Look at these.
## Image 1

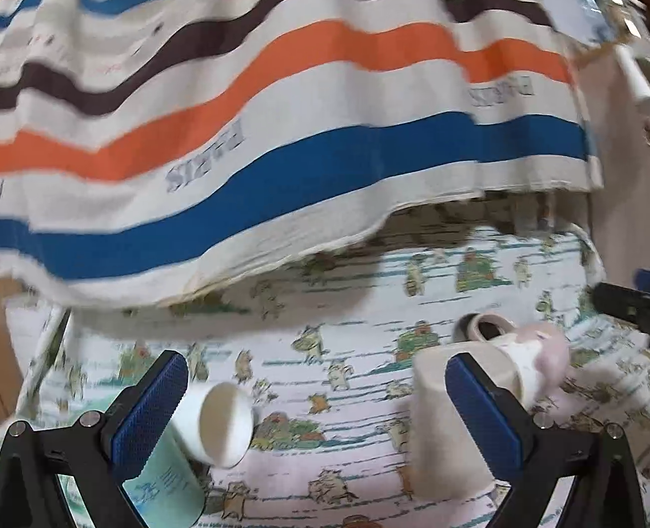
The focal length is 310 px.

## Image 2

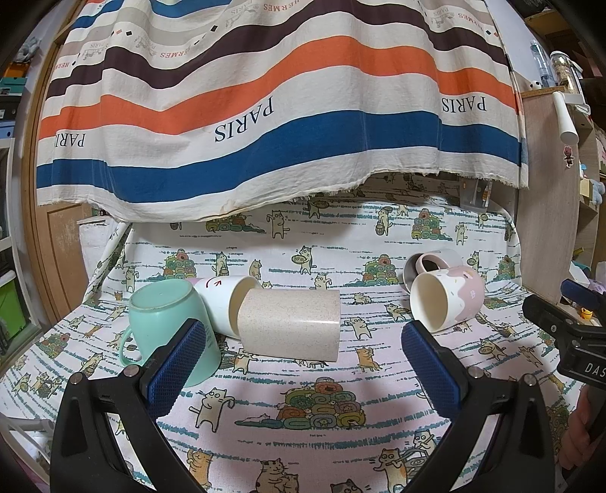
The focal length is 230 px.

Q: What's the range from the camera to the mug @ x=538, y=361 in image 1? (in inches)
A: It's about 8.3 inches away.
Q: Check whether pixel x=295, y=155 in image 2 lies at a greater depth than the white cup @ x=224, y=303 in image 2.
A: Yes
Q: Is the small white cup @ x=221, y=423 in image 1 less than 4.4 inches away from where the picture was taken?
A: No
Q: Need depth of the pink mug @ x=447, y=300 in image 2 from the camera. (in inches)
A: I'd estimate 9.2 inches.
